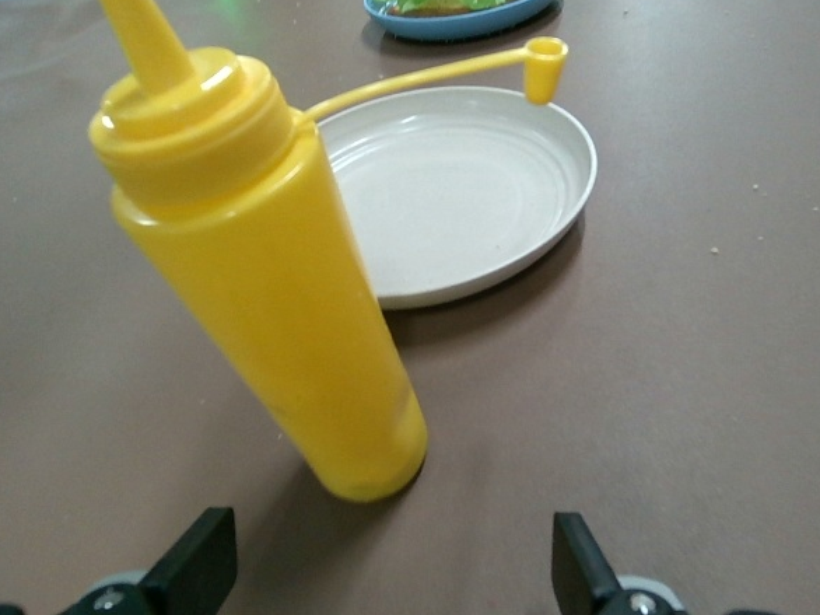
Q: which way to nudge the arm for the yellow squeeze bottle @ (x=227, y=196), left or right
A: The yellow squeeze bottle @ (x=227, y=196)? left.
